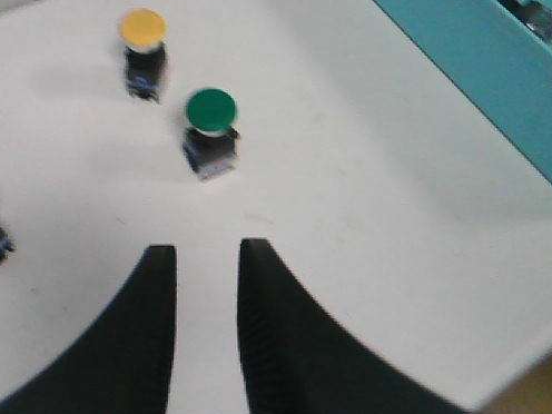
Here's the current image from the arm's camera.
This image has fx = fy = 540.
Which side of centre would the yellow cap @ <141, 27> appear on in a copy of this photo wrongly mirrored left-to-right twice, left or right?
left
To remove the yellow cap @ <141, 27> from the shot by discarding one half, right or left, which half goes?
left
